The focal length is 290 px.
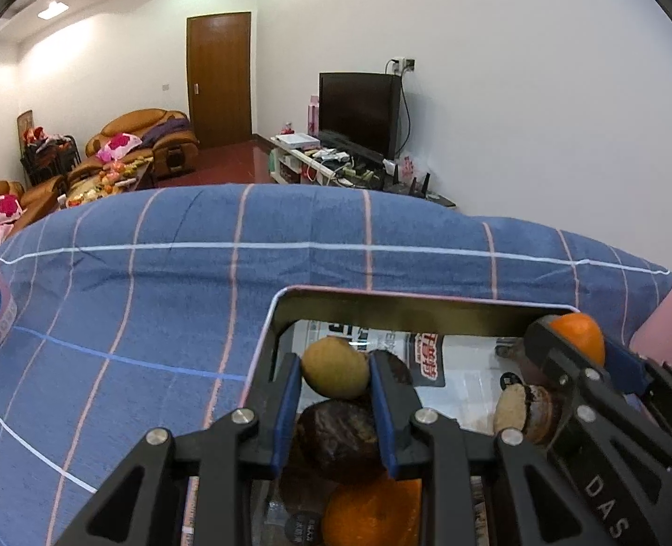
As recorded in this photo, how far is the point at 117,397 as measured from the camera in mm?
130

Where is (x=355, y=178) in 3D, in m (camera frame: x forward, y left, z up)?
(1.324, -0.095, 0.450)

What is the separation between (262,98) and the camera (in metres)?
3.27

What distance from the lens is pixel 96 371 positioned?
0.14 metres

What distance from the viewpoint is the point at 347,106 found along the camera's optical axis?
4.963 ft

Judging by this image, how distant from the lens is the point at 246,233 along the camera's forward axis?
0.628 feet

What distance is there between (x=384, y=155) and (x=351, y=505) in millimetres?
1503

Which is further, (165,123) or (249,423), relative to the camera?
(165,123)

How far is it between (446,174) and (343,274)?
1269 millimetres

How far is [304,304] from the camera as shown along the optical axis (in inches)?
6.24

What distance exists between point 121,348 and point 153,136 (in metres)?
3.43

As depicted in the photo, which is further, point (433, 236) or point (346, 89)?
point (346, 89)

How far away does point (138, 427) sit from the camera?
118 millimetres

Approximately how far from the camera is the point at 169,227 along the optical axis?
0.630ft

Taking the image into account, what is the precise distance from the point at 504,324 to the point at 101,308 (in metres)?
0.30

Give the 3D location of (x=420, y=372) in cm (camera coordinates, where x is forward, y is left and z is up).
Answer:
(16.1, -5.1, -5.9)

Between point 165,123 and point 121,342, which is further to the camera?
point 165,123
